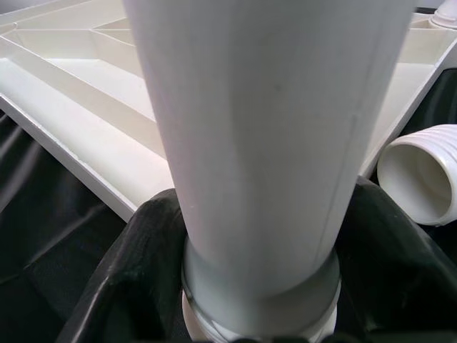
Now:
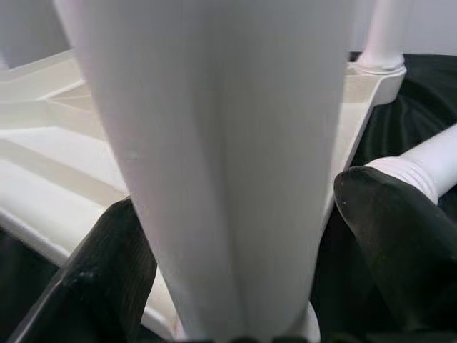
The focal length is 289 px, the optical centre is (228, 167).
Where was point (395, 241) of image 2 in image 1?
on the gripper
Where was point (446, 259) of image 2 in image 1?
on the gripper
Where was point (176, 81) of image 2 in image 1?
out of view
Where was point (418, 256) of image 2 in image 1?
on the gripper
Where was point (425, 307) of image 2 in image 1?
on the gripper
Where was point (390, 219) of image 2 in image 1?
on the gripper
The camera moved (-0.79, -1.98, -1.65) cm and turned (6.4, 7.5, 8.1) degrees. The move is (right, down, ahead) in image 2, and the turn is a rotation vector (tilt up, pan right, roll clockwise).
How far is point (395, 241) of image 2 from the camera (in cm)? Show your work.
Match in image 1: it moves with the camera, so can't triangulate
Depth by eye ≈ 6.7 cm
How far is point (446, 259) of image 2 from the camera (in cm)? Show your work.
Match in image 1: it moves with the camera, so can't triangulate
Depth by eye ≈ 5.7 cm
